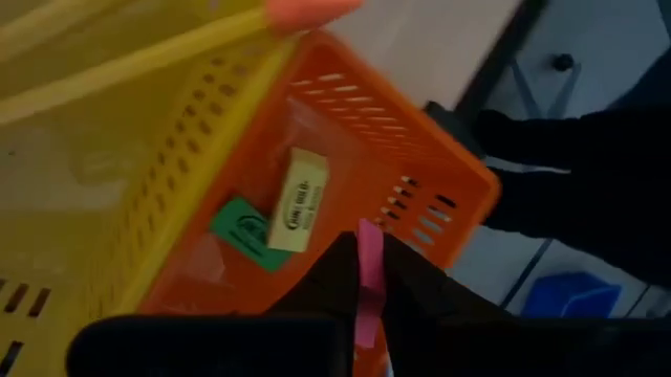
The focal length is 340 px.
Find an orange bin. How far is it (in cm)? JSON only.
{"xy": [409, 182], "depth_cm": 19.5}
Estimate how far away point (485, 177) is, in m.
0.153
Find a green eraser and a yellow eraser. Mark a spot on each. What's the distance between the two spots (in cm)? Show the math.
Green eraser: at (238, 225), depth ~ 16.2 cm
Yellow eraser: at (295, 216), depth ~ 16.8 cm
Gap across the image ~ 2.7 cm
Depth gap = 16.8 - 16.2 = 0.6 cm
Total distance = sqrt(gap across the image**2 + depth gap**2) = sqrt(2.7**2 + 0.6**2) = 2.8 cm
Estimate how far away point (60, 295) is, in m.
0.145
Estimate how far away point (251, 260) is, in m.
0.180
